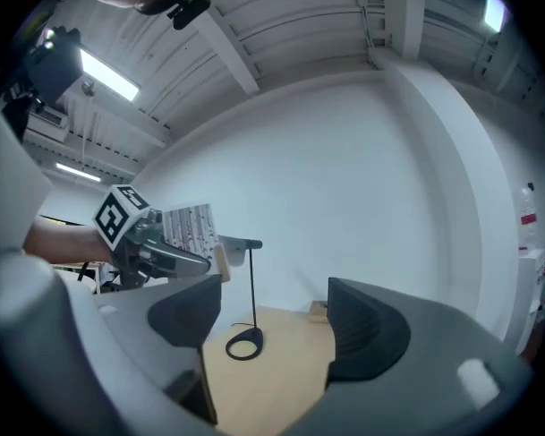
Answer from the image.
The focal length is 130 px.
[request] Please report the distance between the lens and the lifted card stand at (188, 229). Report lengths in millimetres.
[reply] Around 199 millimetres.
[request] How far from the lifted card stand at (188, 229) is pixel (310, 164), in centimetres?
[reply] About 85.9 centimetres apart.
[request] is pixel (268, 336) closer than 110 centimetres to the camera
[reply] Yes
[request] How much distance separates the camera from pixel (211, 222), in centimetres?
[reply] Roughly 21.2 centimetres.
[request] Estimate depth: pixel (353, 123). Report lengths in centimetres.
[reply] I'd estimate 77.0 centimetres.
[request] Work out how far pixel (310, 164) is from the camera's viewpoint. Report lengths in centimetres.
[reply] Roughly 86.1 centimetres.
